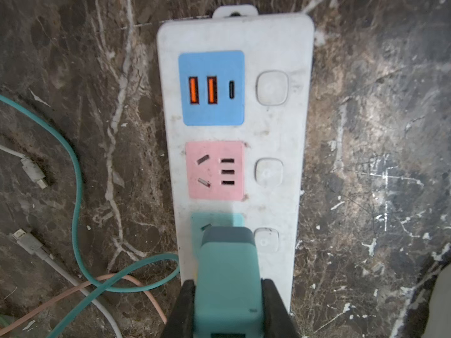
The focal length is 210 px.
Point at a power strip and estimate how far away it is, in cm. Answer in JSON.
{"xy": [235, 61], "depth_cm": 10.5}
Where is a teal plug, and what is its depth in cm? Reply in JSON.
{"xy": [228, 302], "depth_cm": 7.4}
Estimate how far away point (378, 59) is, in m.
0.125
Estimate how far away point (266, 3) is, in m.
0.123
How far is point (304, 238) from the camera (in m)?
0.163
